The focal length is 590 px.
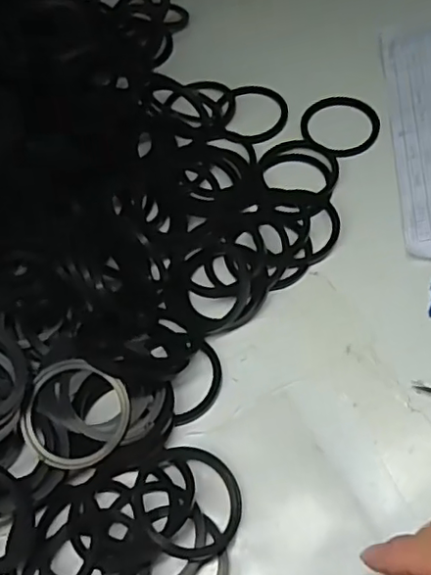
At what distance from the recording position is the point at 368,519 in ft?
0.956

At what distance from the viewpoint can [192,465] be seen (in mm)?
314

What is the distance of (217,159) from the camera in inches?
16.33

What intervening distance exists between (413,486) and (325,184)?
0.665 feet

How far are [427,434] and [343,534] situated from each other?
2.78 inches

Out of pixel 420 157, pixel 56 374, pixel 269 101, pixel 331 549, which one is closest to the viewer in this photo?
pixel 331 549

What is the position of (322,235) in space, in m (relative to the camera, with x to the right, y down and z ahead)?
(0.070, -0.034, 0.382)

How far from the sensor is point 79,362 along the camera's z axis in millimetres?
319

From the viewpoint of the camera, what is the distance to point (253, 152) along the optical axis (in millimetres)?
422

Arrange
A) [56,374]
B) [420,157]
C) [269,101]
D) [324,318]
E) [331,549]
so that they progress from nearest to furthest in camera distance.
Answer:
1. [331,549]
2. [56,374]
3. [324,318]
4. [420,157]
5. [269,101]

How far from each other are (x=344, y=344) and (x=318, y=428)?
5.4 cm

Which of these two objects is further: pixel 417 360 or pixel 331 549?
pixel 417 360

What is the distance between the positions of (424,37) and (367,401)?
0.951 feet

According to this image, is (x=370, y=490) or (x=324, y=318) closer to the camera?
(x=370, y=490)

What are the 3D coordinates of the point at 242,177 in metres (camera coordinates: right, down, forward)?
(0.019, -0.075, 0.409)

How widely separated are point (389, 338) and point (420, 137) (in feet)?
0.517

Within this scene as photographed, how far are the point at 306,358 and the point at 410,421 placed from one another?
0.068m

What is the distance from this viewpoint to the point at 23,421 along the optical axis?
12.32 inches

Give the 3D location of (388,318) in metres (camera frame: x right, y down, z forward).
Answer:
(0.103, 0.019, 0.349)

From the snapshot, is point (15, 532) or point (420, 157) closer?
point (15, 532)

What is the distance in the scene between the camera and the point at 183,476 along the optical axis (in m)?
0.308

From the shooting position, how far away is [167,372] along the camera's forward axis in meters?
0.335

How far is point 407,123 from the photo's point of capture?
0.421 meters
